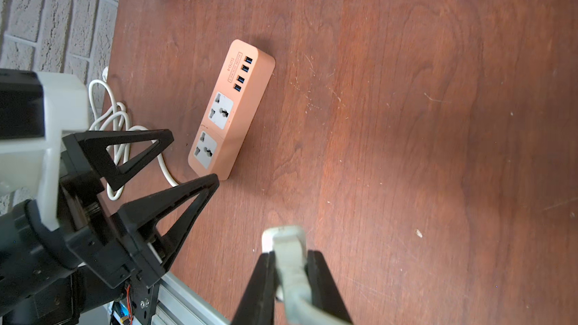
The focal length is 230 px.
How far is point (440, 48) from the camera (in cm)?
18.5
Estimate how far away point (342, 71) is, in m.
0.230
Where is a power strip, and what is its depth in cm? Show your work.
Position in the image: (247, 71)
Opposite edges: (209, 103), (251, 121)
Size in pixels = sqrt((251 - 209)^2 + (121 - 103)^2) = 46 px
True size ≈ 5.6 cm
Depth = focal length * true size / size in pixels = 230 * 5.6 / 46 = 28.0 cm
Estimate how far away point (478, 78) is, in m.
0.170
